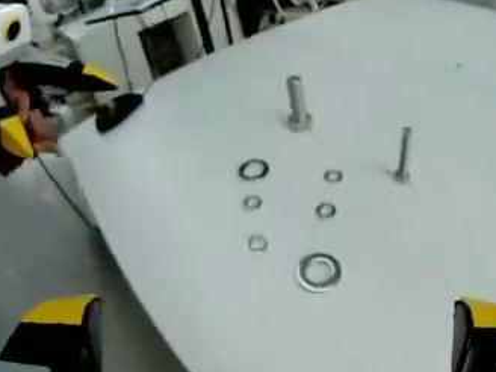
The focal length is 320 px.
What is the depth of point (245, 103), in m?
0.473
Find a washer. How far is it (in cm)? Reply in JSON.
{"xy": [316, 259], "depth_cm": 25.0}
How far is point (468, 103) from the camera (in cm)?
38.0
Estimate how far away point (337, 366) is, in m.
0.179
